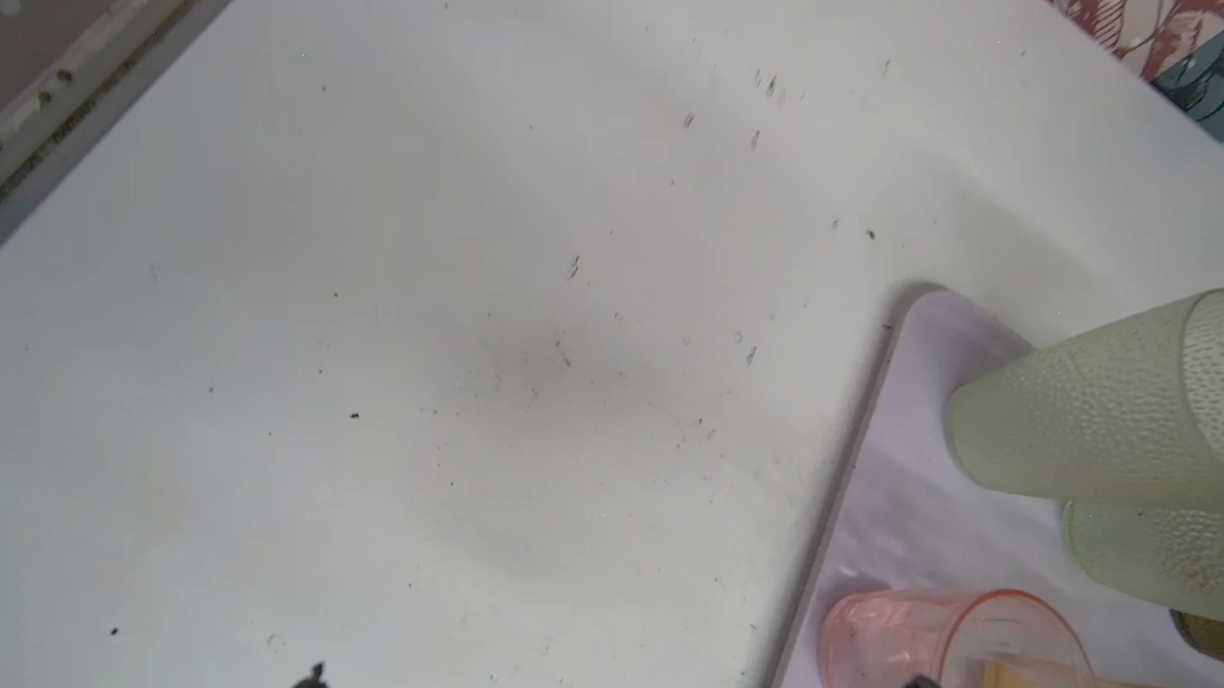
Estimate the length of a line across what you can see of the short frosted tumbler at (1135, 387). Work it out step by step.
Real span ≈ 7.2 cm
Endpoints: (1134, 315), (1139, 504)
Span in the image = √((1139 − 1134)² + (504 − 315)²) = 189 px
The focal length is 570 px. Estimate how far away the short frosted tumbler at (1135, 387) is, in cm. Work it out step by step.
Distance from the camera = focal length × real span ÷ span in the image = 570 × 7.2 ÷ 189 = 21.7 cm
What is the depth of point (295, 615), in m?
0.215
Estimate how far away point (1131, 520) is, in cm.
28.6
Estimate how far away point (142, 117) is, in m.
0.236
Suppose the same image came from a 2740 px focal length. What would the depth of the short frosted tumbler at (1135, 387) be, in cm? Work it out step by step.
Distance from the camera = focal length × real span ÷ span in the image = 2740 × 7.2 ÷ 189 = 104.4 cm
